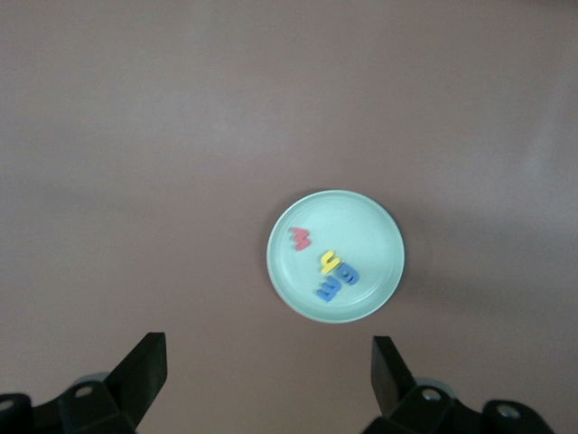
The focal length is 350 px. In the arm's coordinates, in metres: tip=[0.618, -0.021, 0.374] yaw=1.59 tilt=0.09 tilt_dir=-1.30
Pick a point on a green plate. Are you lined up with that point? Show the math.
Green plate: at (341, 287)
Where the gripper would land: (306, 234)
Gap right in the image ≈ 0.053 m
Gap up in the image ≈ -0.082 m
Image right, in the arm's axes = (cos(yaw), sin(yaw)) = (cos(1.59), sin(1.59)) = (-0.019, 1.000)
Image up, in the arm's axes = (-sin(yaw), cos(yaw)) = (-1.000, -0.019)
Move = gap right × image right + gap up × image up = 0.053 × (-0.019, 1.000) + (-0.082) × (-1.000, -0.019) = (0.081, 0.055) m
New position = tip + move = (0.618, -0.021) + (0.081, 0.055) = (0.699, 0.034) m
Length of the move = √(0.081² + 0.055²) = 0.098 m
Lined up (within 0.02 m)? 0.098 ≥ 0.02, so no
